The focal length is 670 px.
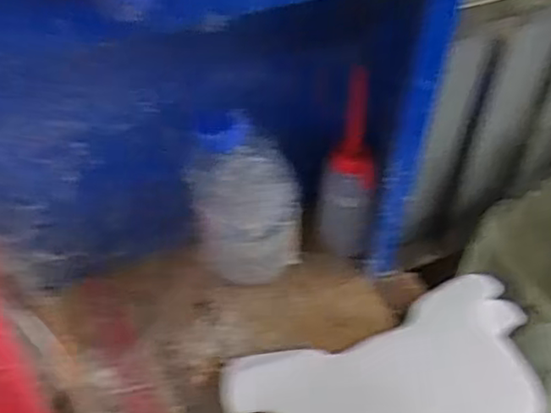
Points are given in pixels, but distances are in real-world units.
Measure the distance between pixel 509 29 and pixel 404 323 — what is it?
0.325 m

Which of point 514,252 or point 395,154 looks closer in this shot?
point 395,154

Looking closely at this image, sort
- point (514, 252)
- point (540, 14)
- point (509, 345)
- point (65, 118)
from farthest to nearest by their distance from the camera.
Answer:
point (514, 252), point (540, 14), point (509, 345), point (65, 118)

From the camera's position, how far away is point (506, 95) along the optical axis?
753 millimetres

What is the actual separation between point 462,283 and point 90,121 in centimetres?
35.5

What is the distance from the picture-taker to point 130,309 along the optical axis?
576 millimetres

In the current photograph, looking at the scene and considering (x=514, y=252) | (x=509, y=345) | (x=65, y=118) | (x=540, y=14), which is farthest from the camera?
(x=514, y=252)

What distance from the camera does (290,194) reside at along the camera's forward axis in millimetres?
552

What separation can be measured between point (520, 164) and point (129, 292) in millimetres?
541

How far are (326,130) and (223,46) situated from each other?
11.0 cm

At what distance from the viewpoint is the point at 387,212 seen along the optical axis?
22.07 inches

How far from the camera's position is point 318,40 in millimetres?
526

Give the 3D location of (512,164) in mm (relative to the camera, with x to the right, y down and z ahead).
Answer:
(305, -54, 858)

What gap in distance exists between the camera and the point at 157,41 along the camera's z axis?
1.622 ft

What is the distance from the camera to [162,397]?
1.714ft

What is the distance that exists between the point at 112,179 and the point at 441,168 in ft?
1.338

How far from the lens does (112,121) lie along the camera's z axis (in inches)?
20.17

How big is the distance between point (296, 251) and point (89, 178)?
0.193 meters

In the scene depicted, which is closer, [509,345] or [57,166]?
[57,166]

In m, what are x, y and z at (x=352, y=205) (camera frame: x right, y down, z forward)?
(0.067, -0.001, 0.577)

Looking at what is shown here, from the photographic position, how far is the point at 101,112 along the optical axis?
504 millimetres

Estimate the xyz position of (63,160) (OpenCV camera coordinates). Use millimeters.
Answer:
(-163, -35, 510)

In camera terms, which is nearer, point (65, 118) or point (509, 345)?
point (65, 118)
